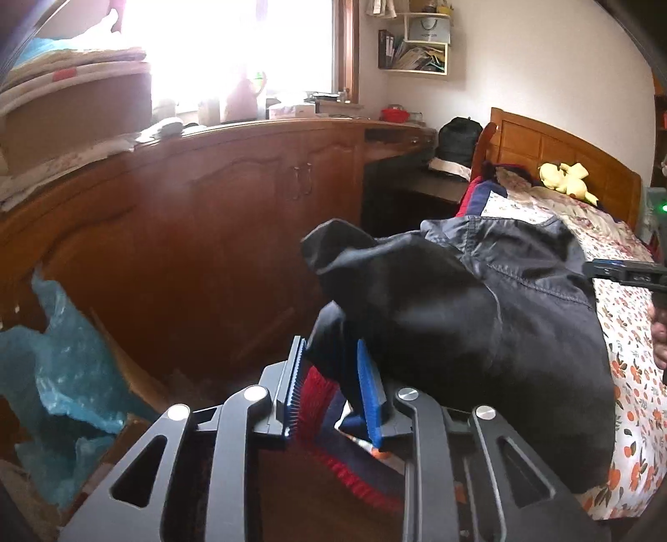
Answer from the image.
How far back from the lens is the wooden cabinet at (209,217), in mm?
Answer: Around 504 mm
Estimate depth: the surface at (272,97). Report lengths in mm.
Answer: Around 805 mm
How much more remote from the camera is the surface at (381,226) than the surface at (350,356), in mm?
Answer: Around 1178 mm
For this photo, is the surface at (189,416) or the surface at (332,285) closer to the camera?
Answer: The surface at (189,416)
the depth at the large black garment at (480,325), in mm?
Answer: Around 103 mm
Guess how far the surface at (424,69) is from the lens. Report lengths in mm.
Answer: Around 1378 mm
